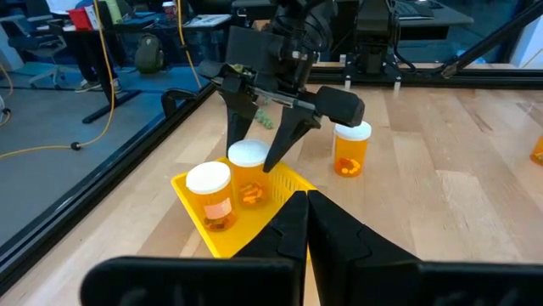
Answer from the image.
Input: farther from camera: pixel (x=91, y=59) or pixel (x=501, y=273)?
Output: Pixel (x=91, y=59).
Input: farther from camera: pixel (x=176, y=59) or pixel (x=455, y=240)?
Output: Pixel (x=176, y=59).
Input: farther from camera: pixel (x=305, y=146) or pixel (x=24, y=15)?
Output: Pixel (x=24, y=15).
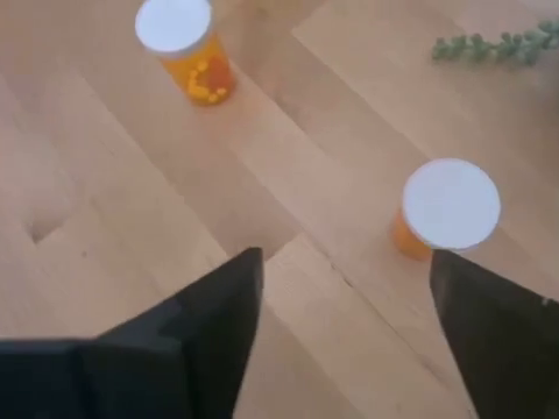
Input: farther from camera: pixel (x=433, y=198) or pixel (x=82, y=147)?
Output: Pixel (x=82, y=147).
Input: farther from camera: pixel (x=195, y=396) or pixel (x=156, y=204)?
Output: Pixel (x=156, y=204).
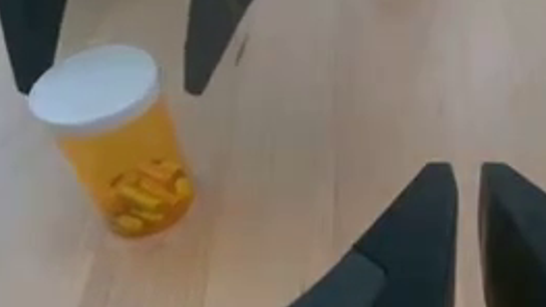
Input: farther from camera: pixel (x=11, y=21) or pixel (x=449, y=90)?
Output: Pixel (x=449, y=90).
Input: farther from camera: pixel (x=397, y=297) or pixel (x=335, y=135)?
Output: Pixel (x=335, y=135).
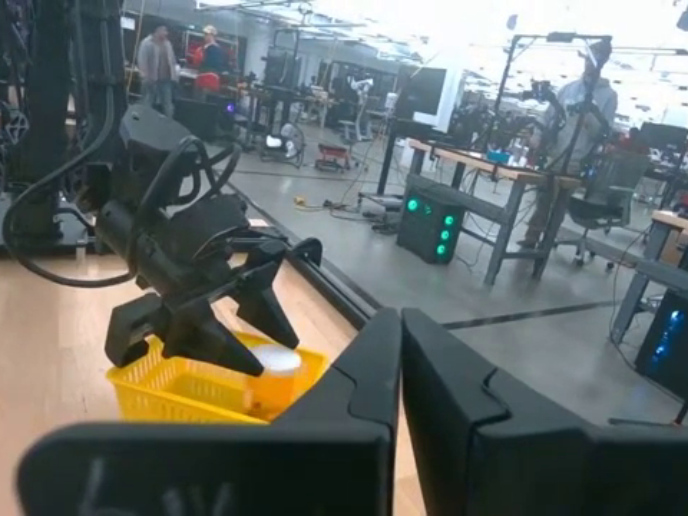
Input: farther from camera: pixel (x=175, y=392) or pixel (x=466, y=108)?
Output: Pixel (x=466, y=108).
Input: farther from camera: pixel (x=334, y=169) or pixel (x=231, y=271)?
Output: Pixel (x=334, y=169).
